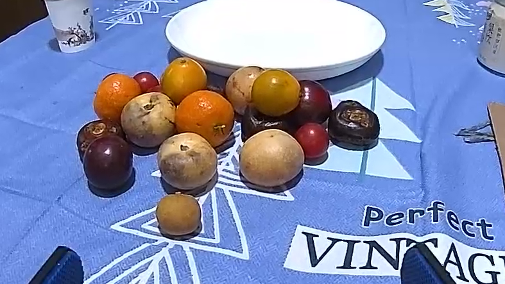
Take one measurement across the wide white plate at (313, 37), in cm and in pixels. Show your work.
Physical span ≈ 25.5 cm
Opposite edges: (165, 29), (383, 40)
Apparent span = sqrt((383 - 165)^2 + (40 - 29)^2) = 218 px
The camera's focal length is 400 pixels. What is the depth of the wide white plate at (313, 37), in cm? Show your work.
Depth = focal length * physical span / apparent span = 400 * 25.5 / 218 = 46.8 cm
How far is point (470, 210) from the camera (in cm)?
24.8
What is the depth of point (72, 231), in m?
0.24
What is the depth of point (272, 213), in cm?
26.0
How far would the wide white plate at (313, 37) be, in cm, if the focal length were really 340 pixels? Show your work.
Depth = focal length * physical span / apparent span = 340 * 25.5 / 218 = 39.8 cm
